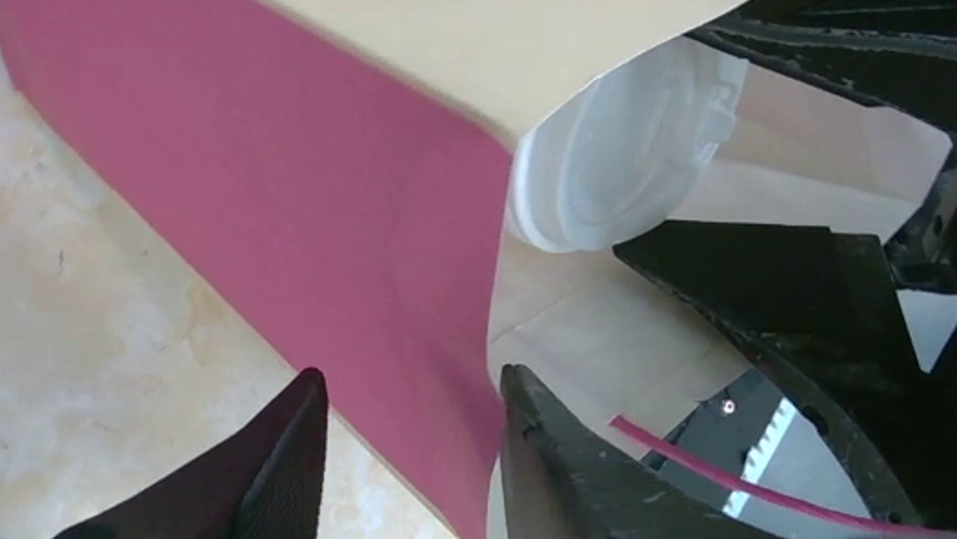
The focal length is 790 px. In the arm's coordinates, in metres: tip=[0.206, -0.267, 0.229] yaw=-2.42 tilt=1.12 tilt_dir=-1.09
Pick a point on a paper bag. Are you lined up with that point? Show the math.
Paper bag: pixel (295, 28)
Where the gripper would land, going straight down: (413, 384)
Error right in the image ≈ -0.031 m
Error up in the image ≈ 0.056 m
Image right, in the arm's axes = (cos(yaw), sin(yaw)) = (cos(-2.42), sin(-2.42)) = (-0.751, -0.661)
Image up, in the arm's axes = (-sin(yaw), cos(yaw)) = (0.661, -0.751)
Move = error right × image right + error up × image up = -0.031 × (-0.751, -0.661) + 0.056 × (0.661, -0.751) = (0.060, -0.022) m
Goal = tip + move = (0.206, -0.267) + (0.060, -0.022) = (0.266, -0.289) m
Distance to move = √(0.060² + (-0.022)²) = 0.064 m
Lined up (within 0.02 m)? 0.064 ≥ 0.02, so no
